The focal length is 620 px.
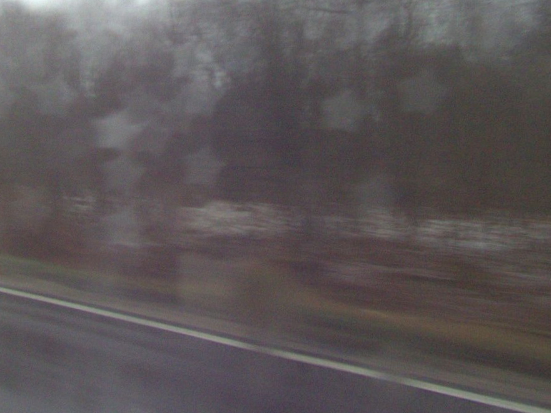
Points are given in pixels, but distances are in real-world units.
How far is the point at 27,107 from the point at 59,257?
6205mm

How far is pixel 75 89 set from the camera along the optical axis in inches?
897

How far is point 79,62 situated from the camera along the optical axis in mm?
22667

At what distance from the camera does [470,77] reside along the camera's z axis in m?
13.5

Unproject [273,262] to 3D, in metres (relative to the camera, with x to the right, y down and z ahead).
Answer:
(-0.11, 1.55, 18.38)

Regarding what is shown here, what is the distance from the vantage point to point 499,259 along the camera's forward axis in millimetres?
22182

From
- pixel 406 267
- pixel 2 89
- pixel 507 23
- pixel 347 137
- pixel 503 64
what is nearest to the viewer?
pixel 507 23

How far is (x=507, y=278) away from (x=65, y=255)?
41.2ft

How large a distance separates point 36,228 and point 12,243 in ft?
6.30

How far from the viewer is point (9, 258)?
661 inches

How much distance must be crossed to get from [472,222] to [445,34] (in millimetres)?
4529

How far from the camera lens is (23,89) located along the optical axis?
25794 mm

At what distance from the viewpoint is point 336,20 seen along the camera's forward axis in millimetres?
12975

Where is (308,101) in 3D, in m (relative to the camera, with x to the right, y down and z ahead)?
(0.72, -2.34, 14.50)

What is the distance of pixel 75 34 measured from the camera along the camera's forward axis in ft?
79.3

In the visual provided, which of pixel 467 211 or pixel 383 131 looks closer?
pixel 383 131

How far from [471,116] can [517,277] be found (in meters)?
4.58

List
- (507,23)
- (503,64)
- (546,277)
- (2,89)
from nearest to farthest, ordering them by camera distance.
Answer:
(507,23) < (546,277) < (503,64) < (2,89)

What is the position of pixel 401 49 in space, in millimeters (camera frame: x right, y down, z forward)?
(2654, -3299, 13867)

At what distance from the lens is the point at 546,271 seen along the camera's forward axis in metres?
18.4

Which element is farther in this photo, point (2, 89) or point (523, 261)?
point (2, 89)

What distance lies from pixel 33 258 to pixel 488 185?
43.5 feet

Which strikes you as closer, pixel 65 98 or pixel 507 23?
pixel 507 23
